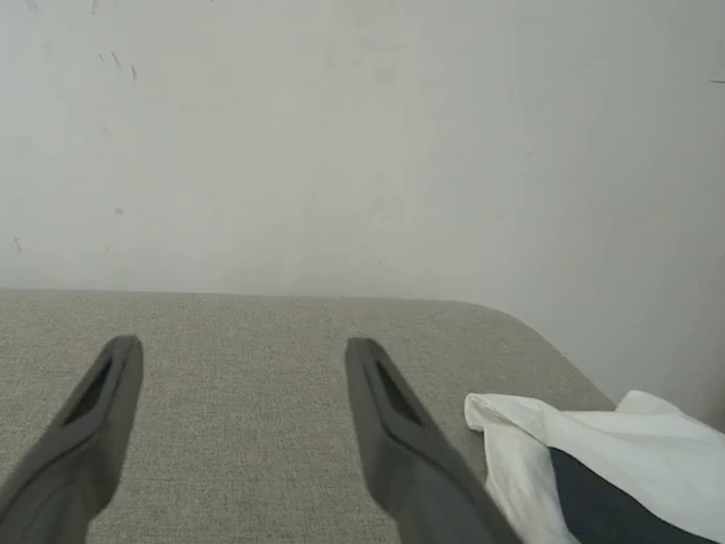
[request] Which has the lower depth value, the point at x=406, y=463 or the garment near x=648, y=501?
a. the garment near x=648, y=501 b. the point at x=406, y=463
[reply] b.
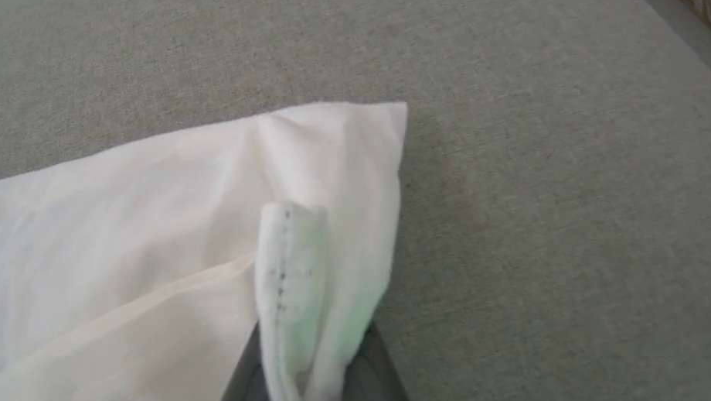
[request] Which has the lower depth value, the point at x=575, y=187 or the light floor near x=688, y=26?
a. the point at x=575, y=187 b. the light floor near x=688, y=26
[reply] a.
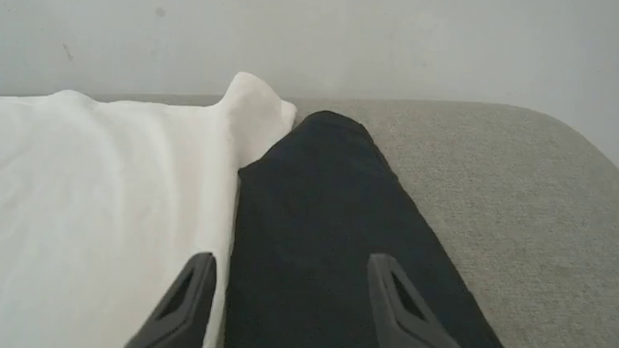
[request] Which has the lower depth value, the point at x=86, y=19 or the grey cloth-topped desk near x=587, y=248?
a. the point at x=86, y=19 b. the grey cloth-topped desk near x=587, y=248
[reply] b.
